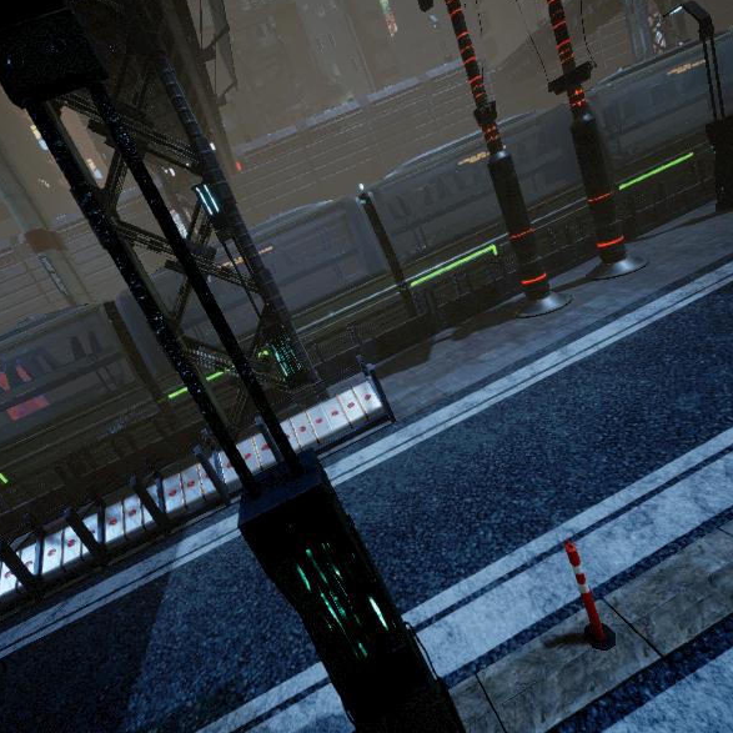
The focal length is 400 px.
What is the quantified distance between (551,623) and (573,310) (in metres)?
7.74

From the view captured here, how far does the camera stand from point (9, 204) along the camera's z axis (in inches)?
754

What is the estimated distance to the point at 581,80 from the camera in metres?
9.28

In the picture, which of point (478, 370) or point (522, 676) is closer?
point (522, 676)

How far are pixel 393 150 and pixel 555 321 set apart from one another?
31403 mm

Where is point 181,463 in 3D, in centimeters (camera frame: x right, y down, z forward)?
(-494, 259, 1063)

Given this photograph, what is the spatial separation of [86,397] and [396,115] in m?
34.1

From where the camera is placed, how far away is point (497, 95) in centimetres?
3606

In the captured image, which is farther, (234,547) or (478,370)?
(478,370)

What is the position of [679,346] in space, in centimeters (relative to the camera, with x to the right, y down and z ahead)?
(499, -33, 651)

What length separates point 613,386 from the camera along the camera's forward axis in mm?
6233

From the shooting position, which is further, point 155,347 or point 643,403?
point 155,347

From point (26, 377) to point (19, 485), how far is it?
27099mm

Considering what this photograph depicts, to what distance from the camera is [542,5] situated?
2287 inches

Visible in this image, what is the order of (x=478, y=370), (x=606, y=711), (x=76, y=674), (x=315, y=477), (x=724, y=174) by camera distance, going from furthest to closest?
(x=724, y=174), (x=478, y=370), (x=76, y=674), (x=606, y=711), (x=315, y=477)

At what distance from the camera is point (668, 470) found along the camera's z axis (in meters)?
4.47

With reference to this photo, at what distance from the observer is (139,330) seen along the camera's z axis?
12.0m

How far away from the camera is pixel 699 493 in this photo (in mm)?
4079

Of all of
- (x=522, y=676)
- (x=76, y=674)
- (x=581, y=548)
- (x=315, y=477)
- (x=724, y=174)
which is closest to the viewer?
(x=315, y=477)

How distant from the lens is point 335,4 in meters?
42.2

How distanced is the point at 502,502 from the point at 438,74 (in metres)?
41.1

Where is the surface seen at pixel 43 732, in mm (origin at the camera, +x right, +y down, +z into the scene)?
(-3643, 4112, 4539)

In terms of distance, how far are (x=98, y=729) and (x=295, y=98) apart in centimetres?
4974
